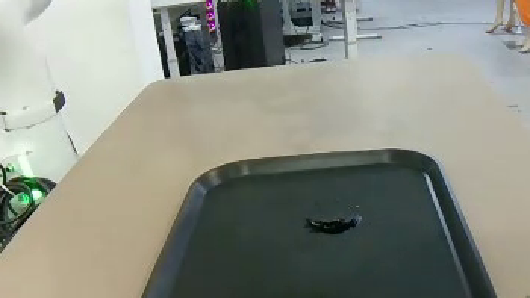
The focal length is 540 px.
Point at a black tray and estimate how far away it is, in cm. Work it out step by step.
Location: (243, 257)
Opposite edges: (143, 295), (484, 267)
Size in pixels = sqrt((484 - 143)**2 + (295 - 267)**2) = 342 px
Actual size ~ 26.7 cm
Depth = focal length * actual size / size in pixels = 540 * 26.7 / 342 = 42.2 cm
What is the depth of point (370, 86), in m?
0.853
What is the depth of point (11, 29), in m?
0.696
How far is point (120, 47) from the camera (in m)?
1.840
